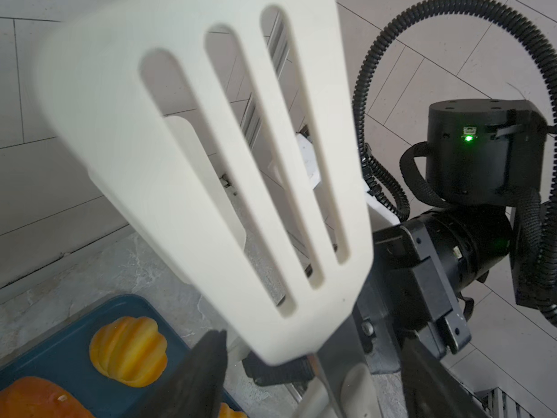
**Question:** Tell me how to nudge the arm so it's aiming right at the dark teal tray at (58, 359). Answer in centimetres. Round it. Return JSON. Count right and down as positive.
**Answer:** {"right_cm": -31, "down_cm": 27}

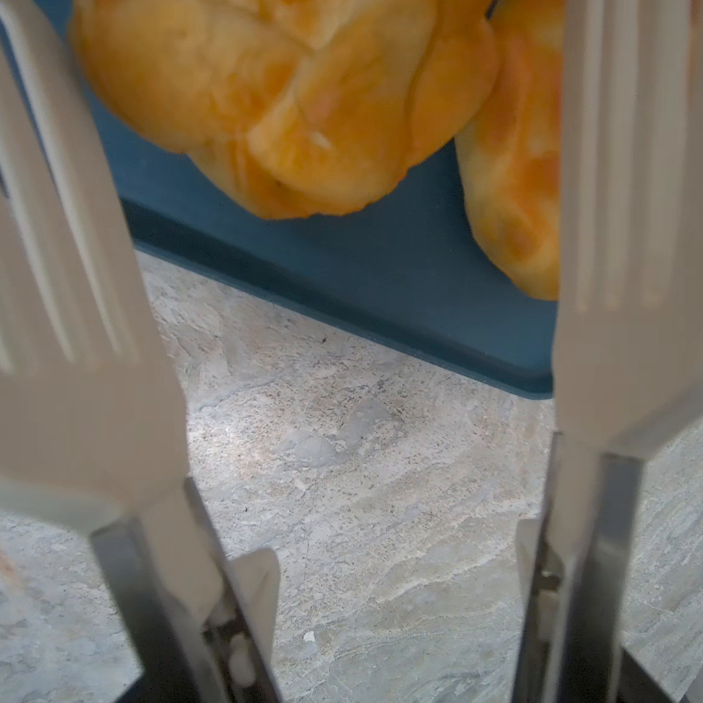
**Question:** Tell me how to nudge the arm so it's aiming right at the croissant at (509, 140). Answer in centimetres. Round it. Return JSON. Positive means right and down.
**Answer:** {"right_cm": 4, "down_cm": -9}

